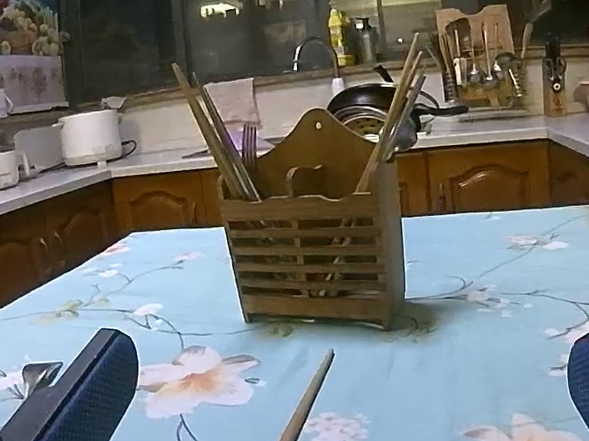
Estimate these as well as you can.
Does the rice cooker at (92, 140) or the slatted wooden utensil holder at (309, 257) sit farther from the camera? The rice cooker
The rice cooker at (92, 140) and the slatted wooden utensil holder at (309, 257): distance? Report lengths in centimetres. About 171.6 cm
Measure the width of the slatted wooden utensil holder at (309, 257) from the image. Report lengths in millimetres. About 153 mm
